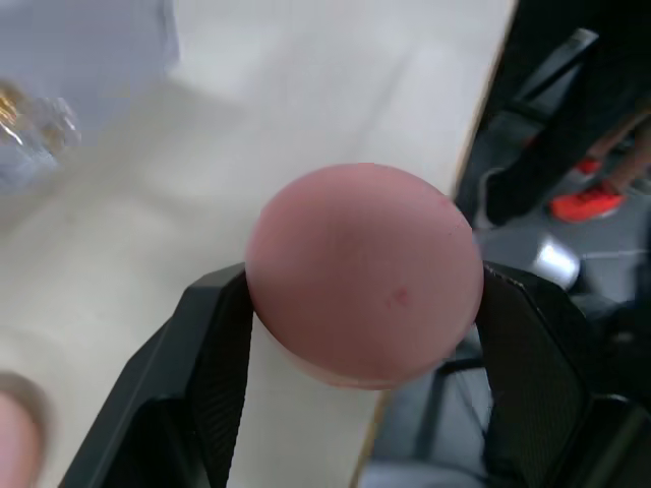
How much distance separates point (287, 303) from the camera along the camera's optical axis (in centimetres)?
7.8

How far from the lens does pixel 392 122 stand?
271 mm

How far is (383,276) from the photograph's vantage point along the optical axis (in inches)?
3.14

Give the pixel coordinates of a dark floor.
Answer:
(608, 236)

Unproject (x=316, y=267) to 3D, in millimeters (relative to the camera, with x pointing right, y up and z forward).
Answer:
(-2, -5, 80)

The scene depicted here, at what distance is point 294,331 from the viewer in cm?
7.7

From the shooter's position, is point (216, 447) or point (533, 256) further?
point (533, 256)

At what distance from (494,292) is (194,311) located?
2.36 inches

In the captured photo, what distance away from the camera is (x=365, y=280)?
0.08 meters

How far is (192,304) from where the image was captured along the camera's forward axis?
2.86 inches

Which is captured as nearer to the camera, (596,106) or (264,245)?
(264,245)

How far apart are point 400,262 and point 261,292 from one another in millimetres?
28

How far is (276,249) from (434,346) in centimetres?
3.6

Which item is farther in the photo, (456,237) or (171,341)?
(456,237)

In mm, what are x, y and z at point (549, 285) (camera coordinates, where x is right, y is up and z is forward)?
(42, -8, 74)

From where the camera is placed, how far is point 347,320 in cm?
7.7

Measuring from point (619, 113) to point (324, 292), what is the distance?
3.414 ft

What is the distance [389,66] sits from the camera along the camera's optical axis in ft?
1.02
